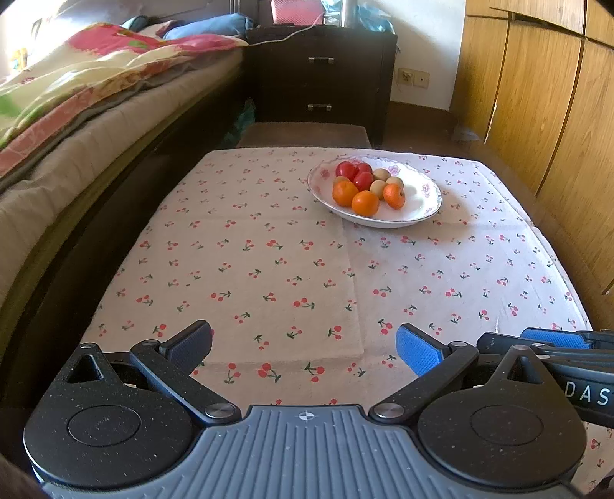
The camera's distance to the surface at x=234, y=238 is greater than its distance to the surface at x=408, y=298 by 0.05 metres.
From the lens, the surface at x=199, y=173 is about 0.45 metres away.
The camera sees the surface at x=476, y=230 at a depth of 0.35 metres.
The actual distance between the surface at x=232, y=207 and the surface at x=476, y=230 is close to 0.34 metres.
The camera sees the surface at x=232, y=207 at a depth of 0.37 metres.
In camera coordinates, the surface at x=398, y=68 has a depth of 1.17 metres.
